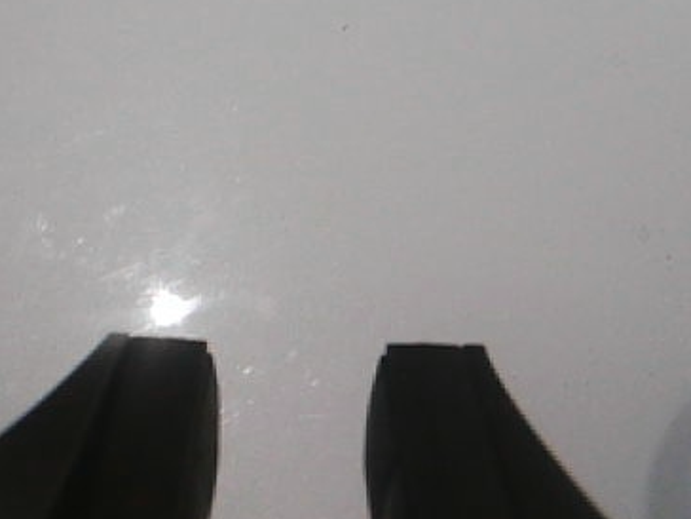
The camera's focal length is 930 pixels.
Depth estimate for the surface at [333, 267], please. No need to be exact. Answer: The depth of the surface at [333, 267] is 49 cm.
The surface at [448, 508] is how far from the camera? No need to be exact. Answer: From where the picture was taken, the surface at [448, 508] is about 9 cm away.
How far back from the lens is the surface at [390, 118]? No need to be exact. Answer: Measured from the camera, the surface at [390, 118] is 54 cm away.
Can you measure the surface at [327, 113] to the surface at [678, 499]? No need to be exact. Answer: The actual distance between the surface at [327, 113] and the surface at [678, 499] is close to 27 cm.
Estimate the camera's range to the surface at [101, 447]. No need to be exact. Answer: The camera is separated from the surface at [101, 447] by 10 cm.
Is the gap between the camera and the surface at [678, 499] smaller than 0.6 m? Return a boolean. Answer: true
